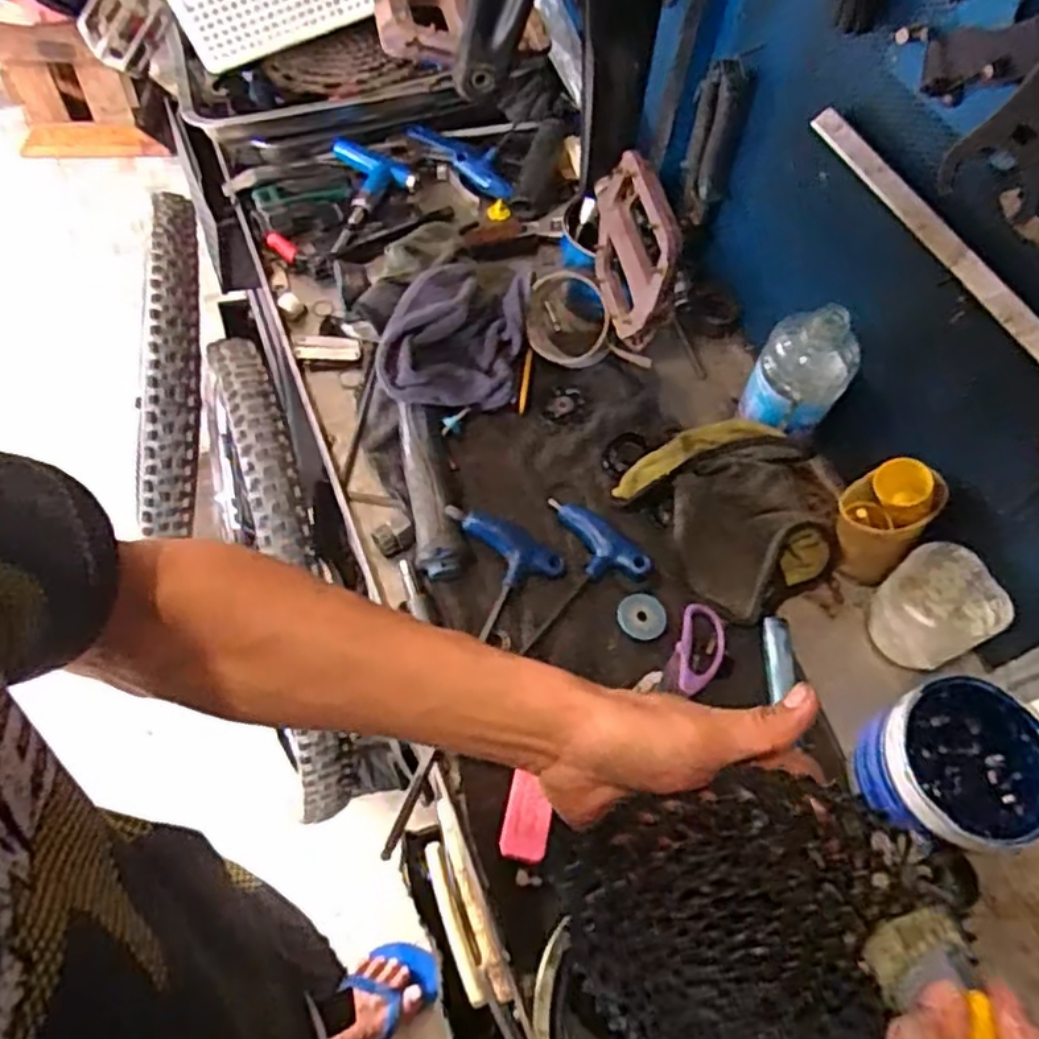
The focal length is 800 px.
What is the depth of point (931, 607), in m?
0.564
